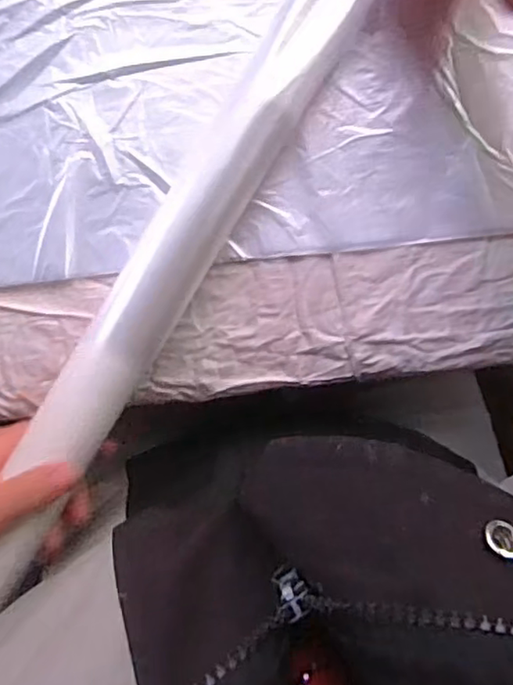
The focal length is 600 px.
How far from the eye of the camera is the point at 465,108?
13.80 inches

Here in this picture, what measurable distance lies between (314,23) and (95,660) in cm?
31.0

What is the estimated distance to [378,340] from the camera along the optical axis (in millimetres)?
365

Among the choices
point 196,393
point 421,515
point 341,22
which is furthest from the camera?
point 196,393

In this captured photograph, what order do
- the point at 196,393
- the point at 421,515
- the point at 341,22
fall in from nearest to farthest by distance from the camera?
the point at 421,515
the point at 341,22
the point at 196,393

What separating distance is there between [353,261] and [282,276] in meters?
0.04

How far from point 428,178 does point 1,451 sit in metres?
0.29

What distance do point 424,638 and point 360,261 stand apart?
0.24 metres

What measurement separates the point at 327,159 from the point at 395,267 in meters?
0.08

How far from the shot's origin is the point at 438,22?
0.34 meters

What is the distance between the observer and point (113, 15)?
328mm

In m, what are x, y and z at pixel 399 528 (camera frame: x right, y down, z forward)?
(0.041, 0.052, 0.174)

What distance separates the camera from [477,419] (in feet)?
1.55

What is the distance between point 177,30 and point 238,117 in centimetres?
6.7

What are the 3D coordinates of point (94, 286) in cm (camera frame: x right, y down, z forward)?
(-9.4, -3.5, 34.7)

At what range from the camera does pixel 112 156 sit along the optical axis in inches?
13.23

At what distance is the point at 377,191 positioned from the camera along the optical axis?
1.155 feet

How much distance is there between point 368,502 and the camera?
18.0 cm

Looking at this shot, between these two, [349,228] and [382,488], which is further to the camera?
[349,228]

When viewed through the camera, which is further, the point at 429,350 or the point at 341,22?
the point at 429,350

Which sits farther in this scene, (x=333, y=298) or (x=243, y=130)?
(x=333, y=298)

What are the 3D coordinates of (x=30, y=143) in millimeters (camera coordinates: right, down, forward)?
(-129, -115, 333)

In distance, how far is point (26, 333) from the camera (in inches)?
13.74
